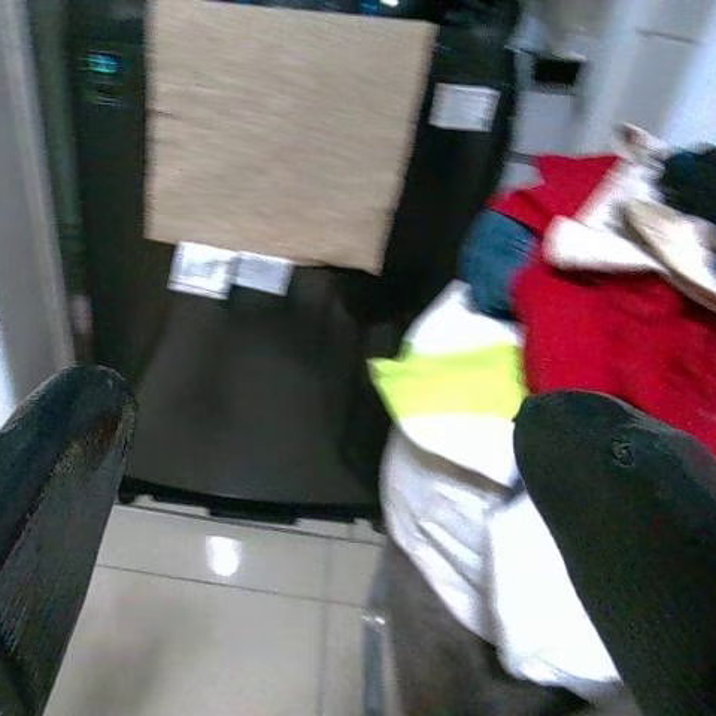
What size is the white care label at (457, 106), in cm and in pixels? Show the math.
Actual size ≈ 6.9 cm
Edge pixels: (432, 104), (495, 110)
Size in the image = √((495 - 432)² + (110 - 104)²) = 63 px
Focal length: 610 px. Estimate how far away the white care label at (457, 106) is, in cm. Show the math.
Depth = focal length × actual size / size in the image = 610 × 6.9 / 63 = 66.8 cm
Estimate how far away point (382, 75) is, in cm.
63.8
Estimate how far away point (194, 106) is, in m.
0.673
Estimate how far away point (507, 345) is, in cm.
39.0
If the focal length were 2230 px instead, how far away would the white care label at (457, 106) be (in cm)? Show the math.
Depth = focal length × actual size / size in the image = 2230 × 6.9 / 63 = 244.2 cm
